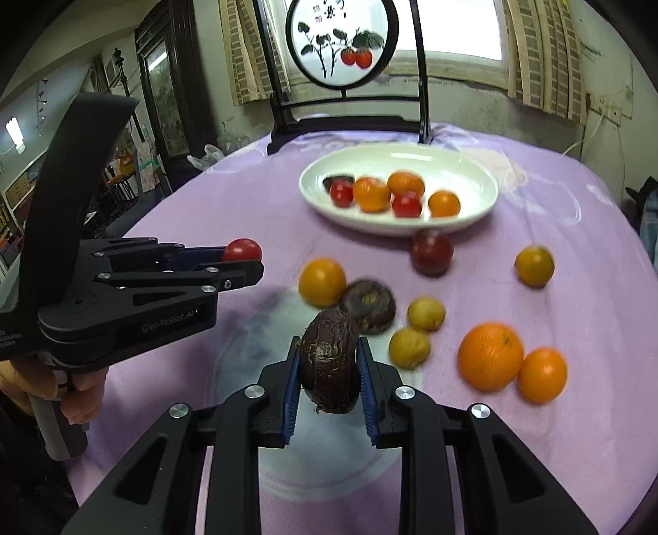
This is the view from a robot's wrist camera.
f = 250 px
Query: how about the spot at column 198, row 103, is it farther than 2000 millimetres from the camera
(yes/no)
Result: No.
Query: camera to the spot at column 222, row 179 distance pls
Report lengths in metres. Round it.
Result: 0.45
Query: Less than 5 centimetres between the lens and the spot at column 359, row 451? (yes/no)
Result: No.
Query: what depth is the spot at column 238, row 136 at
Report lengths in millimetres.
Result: 1304
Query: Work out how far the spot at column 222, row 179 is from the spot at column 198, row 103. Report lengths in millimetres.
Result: 1259
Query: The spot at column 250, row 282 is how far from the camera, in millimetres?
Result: 167
